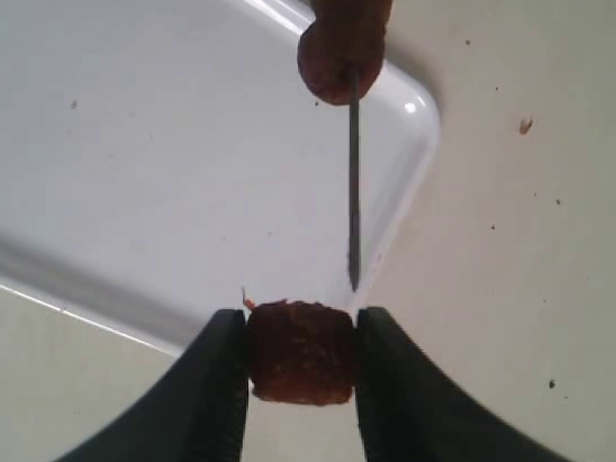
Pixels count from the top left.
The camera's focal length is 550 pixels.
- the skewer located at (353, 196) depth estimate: 12.6 inches.
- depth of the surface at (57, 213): 10.6 inches.
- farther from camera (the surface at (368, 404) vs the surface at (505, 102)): The surface at (505, 102).
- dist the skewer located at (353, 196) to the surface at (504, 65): 5.1 inches.
